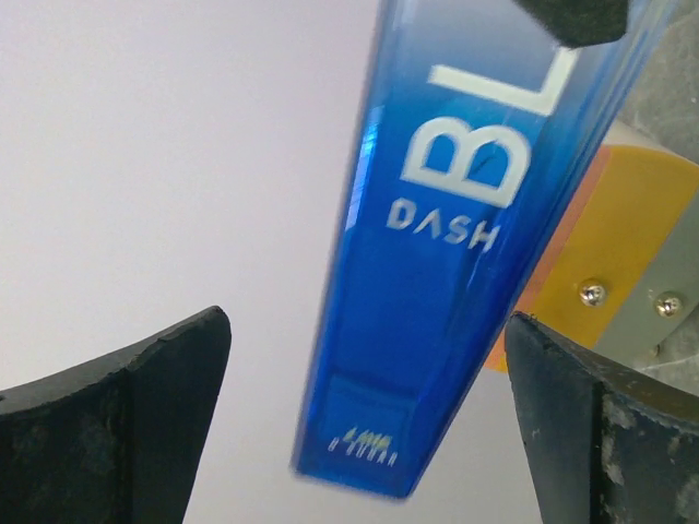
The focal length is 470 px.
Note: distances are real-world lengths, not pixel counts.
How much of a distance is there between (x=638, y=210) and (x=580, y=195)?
50mm

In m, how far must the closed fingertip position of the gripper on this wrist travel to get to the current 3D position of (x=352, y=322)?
0.012

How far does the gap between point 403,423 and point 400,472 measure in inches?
1.34

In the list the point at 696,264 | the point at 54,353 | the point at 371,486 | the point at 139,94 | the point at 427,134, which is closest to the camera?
the point at 427,134

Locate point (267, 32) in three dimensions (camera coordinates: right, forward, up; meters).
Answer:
(-0.117, 0.687, 0.330)

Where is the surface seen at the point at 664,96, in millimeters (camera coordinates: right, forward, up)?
(343, 485, 180)

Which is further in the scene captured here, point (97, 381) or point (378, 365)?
point (378, 365)

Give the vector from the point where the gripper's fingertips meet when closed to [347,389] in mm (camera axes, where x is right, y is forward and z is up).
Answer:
(-6, 31, -30)

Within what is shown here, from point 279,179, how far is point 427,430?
20.01 inches

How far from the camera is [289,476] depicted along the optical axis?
0.568 metres

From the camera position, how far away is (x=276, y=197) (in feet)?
2.097

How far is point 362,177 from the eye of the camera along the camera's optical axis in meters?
0.128

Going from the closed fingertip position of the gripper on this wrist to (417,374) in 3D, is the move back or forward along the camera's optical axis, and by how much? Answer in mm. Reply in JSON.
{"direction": "forward", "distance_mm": 19}

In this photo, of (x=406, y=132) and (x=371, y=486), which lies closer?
(x=406, y=132)

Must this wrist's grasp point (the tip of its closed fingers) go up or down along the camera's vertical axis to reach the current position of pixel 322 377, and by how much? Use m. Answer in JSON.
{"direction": "down", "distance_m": 0.025}

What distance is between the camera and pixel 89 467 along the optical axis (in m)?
0.083

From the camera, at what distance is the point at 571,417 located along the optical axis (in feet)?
0.306

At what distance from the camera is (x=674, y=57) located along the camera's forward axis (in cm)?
47.9

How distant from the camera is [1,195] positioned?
0.589 m

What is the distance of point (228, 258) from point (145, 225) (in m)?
0.108

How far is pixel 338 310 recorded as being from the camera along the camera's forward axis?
0.159 m

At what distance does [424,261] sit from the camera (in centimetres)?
13.8

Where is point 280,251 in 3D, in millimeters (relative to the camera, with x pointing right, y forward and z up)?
(-89, 625, 13)

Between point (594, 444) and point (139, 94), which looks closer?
point (594, 444)

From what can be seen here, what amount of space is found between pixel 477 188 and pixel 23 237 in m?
0.625

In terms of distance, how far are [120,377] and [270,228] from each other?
21.29 inches

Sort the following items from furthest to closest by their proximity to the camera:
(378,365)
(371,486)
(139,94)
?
(139,94), (371,486), (378,365)
